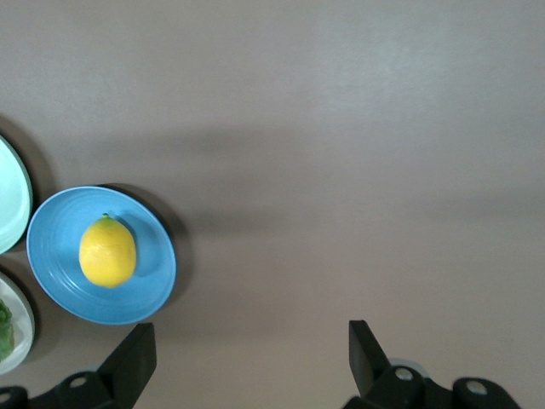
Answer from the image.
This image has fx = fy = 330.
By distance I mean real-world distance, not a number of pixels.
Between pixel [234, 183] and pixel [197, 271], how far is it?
13.7 cm

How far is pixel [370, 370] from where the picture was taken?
11.5 cm

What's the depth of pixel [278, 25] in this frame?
36.2 cm

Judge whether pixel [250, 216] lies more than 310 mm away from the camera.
yes

